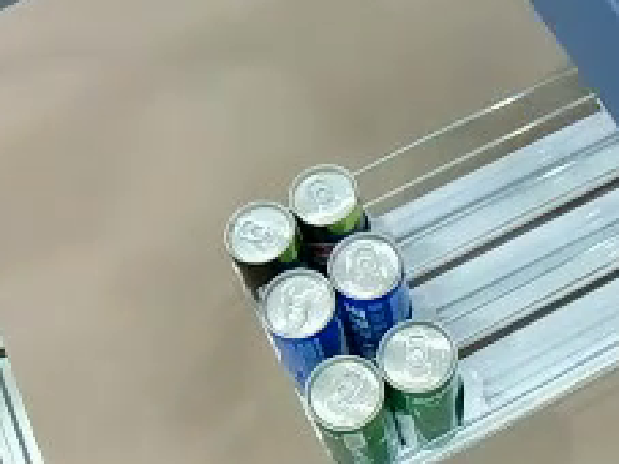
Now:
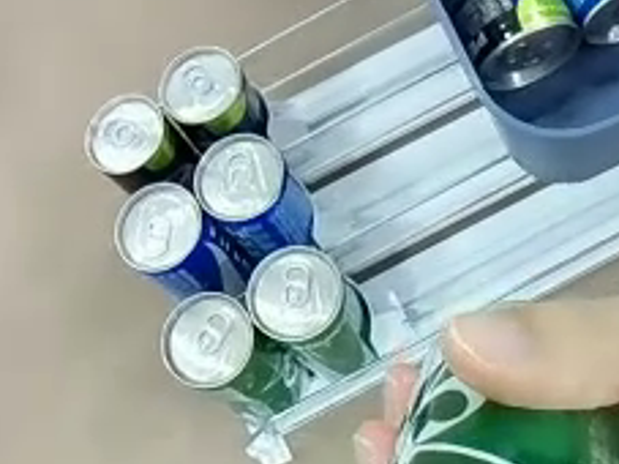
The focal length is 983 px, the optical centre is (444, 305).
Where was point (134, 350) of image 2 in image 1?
[239, 425]
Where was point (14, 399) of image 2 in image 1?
out of view
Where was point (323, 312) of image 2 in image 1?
[441, 370]
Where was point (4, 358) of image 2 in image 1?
[113, 434]
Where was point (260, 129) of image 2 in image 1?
[365, 235]
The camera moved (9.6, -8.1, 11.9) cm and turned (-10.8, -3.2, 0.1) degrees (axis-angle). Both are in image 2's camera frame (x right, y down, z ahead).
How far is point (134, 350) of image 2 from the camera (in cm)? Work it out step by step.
Match in image 1: (239, 425)
Lens distortion: too large to triangulate
Estimated depth: about 66.4 cm
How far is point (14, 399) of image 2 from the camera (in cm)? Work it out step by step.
Match in image 1: out of view, so can't triangulate
Estimated depth: about 66.5 cm
